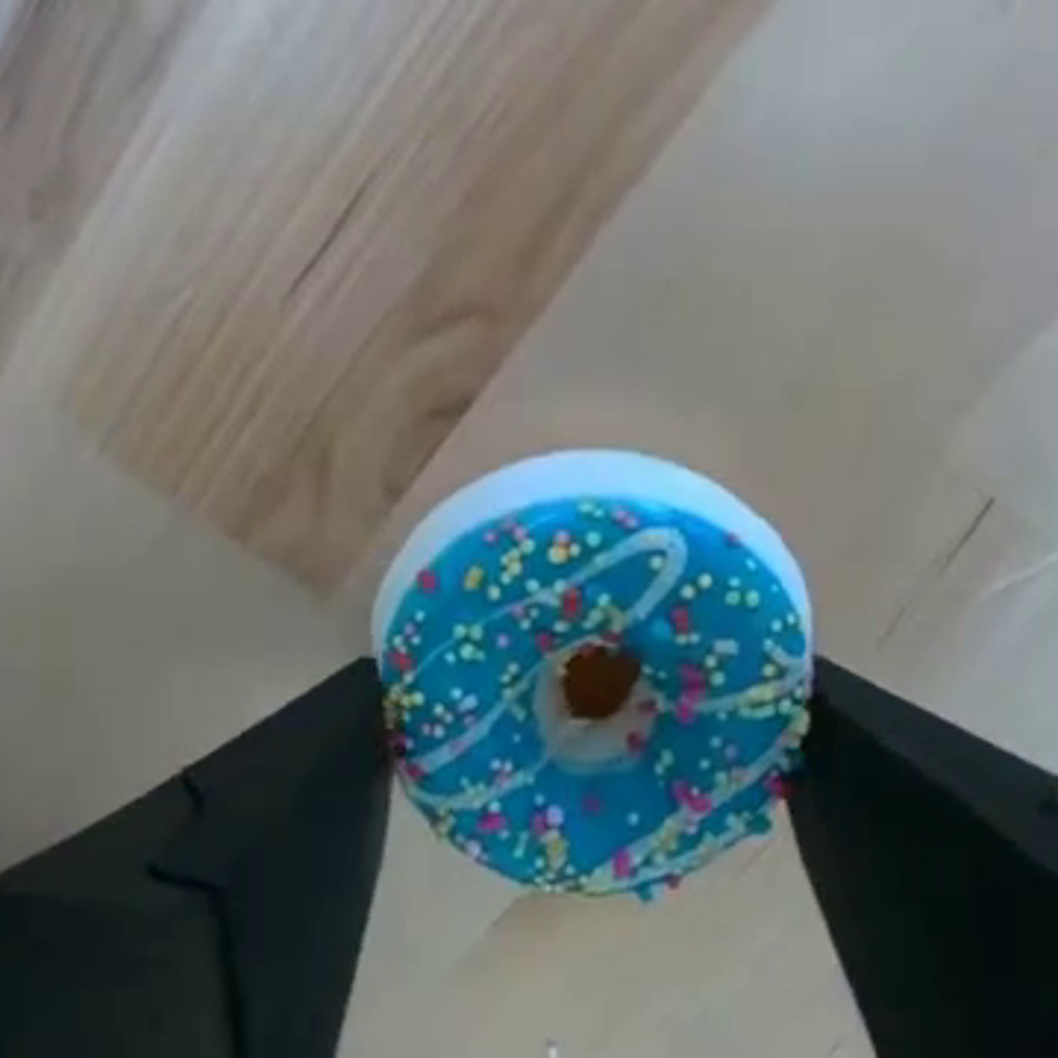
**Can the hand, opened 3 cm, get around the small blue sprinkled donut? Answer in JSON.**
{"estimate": false}

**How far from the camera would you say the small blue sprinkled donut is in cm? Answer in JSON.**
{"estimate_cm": 8.9}

